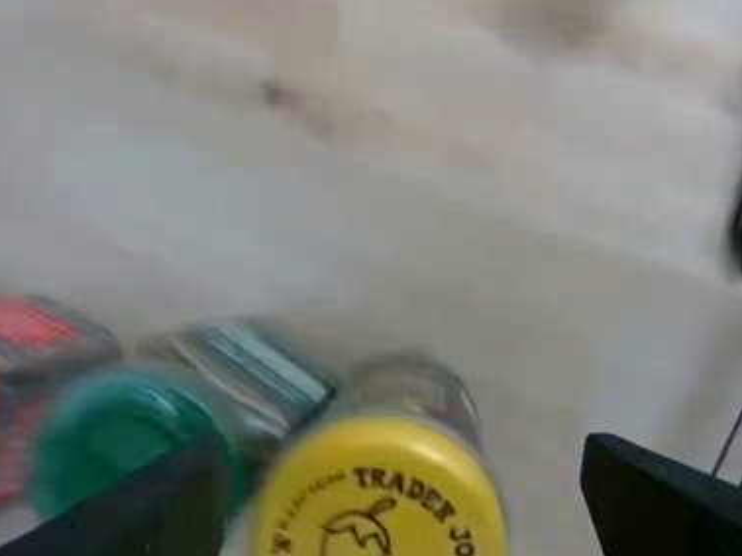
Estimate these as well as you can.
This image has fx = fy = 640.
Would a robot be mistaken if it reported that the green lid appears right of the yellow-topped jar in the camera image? Yes
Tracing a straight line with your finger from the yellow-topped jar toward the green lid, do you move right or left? Left
